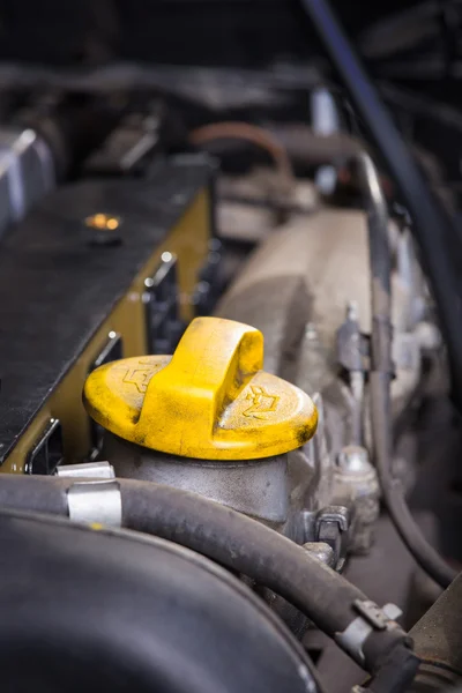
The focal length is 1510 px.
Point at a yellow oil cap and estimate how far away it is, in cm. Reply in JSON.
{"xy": [203, 399], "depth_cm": 43.3}
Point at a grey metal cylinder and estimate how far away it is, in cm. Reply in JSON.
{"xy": [209, 478], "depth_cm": 44.5}
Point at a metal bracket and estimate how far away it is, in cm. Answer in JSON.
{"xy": [366, 627], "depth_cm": 39.6}
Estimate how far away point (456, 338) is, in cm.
59.7
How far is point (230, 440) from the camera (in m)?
0.435
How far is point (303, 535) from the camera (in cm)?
48.3
